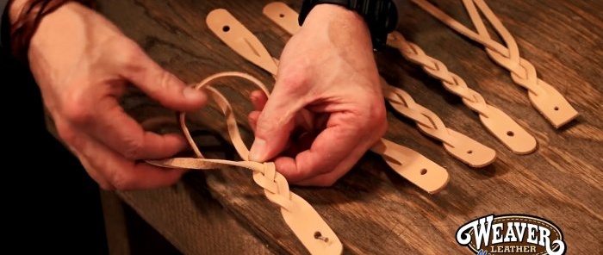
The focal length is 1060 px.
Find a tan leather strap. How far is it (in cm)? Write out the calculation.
Pixel: (413, 110)
Opposite edges: (268, 5), (488, 164)
Span in the image = √((488 - 268)² + (164 - 5)²) = 271 px
Real span ≈ 20.5 cm
Depth = focal length × real span / span in the image = 1060 × 20.5 / 271 = 80.2 cm
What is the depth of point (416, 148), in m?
0.797
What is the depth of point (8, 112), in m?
1.029
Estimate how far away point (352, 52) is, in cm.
78.9
